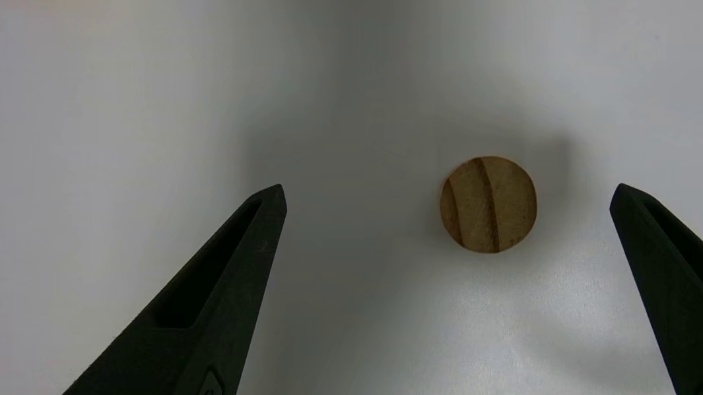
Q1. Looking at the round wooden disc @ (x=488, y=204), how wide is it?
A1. Around 3.4cm across.

